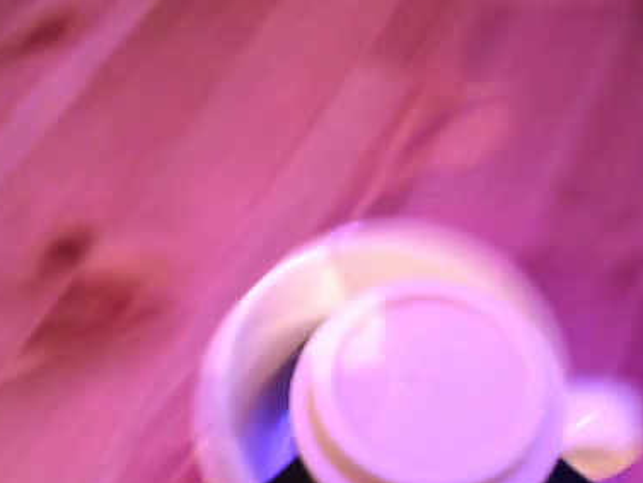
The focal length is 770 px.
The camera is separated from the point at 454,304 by 3.7 inches.
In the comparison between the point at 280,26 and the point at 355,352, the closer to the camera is the point at 355,352.
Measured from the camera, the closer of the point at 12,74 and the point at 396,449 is the point at 396,449.
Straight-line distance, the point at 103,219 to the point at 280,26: 4.6 inches.
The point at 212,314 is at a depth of 10.8 inches.
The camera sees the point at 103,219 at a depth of 11.6 inches.
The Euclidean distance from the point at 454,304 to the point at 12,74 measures 11.3 inches.
